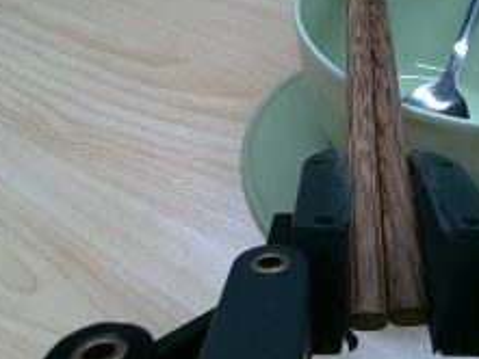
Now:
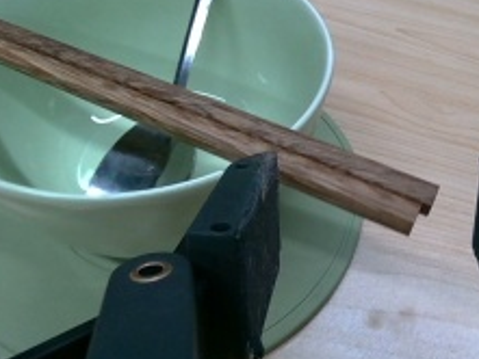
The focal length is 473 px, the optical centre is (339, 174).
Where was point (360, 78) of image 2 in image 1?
out of view
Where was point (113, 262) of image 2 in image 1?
hidden
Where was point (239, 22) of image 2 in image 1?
out of view
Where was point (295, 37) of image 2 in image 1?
out of view
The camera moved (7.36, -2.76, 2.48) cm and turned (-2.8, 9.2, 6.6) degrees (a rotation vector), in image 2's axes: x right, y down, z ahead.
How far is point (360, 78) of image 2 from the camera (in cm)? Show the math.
Same point in image 1: out of view, so can't triangulate
Estimated depth: about 25.6 cm
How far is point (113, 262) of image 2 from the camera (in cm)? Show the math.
Same point in image 1: hidden, so can't triangulate
Estimated depth: about 16.7 cm
